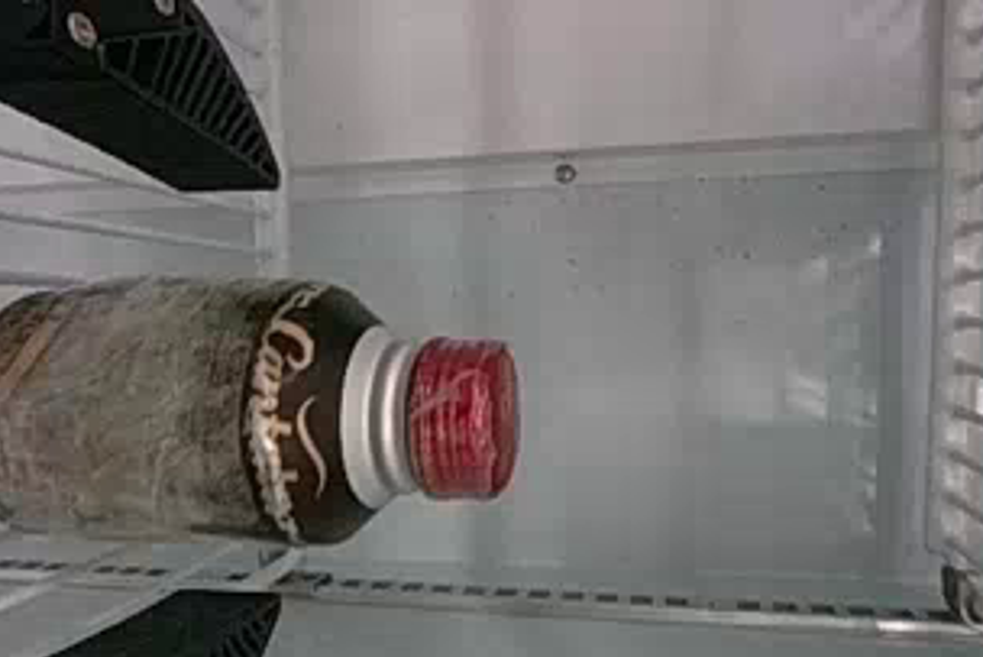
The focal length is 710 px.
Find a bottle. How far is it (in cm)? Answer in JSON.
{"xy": [182, 409], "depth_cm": 14.8}
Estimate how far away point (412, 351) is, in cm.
16.0
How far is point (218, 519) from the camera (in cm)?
15.3
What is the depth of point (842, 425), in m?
0.291
